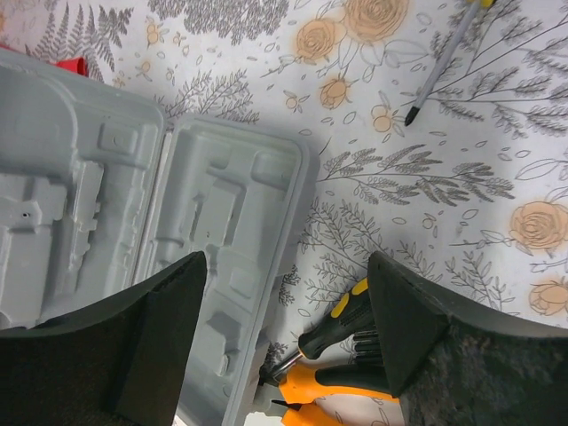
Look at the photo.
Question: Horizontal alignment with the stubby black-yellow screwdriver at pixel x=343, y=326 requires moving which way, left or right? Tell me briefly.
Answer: From what I can see, right.

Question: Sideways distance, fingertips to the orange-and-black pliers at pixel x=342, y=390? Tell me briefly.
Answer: About 34 millimetres right.

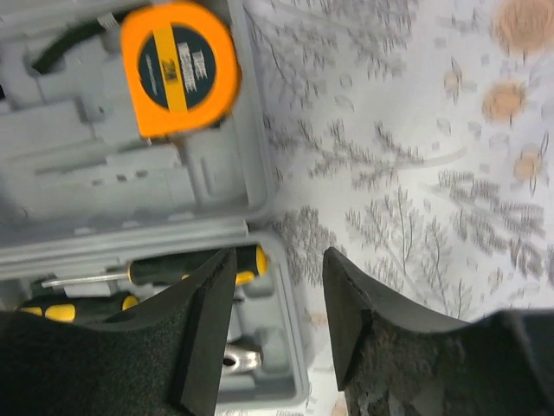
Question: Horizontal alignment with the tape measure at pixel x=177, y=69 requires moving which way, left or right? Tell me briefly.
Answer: From what I can see, left.

